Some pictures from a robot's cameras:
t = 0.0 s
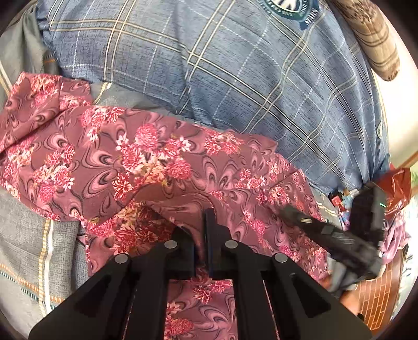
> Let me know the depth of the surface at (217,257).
Looks like 7.6 cm.
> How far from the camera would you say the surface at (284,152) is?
Approximately 33.8 cm.
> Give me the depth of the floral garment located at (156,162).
Its depth is about 14.5 cm.
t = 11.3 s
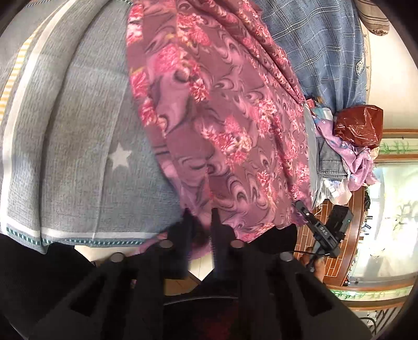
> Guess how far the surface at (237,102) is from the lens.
Estimated at 13.9 cm.
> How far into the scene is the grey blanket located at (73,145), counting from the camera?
Around 6.5 cm.
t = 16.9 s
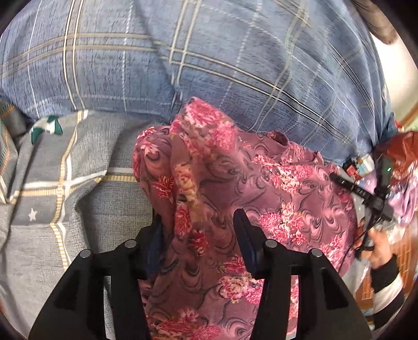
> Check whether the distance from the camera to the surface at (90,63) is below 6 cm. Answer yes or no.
No
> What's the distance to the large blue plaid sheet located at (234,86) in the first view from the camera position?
Looks like 23.5 cm.
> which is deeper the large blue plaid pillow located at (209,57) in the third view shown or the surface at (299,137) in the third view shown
The surface at (299,137) in the third view shown is farther.
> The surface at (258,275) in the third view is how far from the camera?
About 6.2 cm.
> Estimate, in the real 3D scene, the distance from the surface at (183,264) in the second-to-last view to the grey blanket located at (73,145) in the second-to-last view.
Somewhere around 8.4 cm.
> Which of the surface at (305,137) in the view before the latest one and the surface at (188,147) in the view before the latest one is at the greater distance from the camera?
The surface at (305,137) in the view before the latest one, it's more distant.
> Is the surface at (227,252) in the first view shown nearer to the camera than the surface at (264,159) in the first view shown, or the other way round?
the surface at (227,252) in the first view shown
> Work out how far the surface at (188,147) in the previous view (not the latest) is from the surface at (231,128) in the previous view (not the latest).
Around 4.8 cm.
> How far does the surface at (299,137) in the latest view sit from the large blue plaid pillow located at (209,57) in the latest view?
Around 23.7 cm, point to point.
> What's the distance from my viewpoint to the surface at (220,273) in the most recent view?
Somewhere near 9.9 cm.
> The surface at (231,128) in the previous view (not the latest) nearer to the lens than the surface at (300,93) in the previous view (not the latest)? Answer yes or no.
Yes
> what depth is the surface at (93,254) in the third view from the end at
Roughly 9.0 cm from the viewpoint.
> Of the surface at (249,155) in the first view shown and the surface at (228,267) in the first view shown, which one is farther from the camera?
The surface at (249,155) in the first view shown is more distant.
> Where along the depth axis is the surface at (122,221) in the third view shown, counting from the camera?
13.6 cm or so.
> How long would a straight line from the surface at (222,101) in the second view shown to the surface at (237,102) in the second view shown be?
Roughly 2.3 cm.
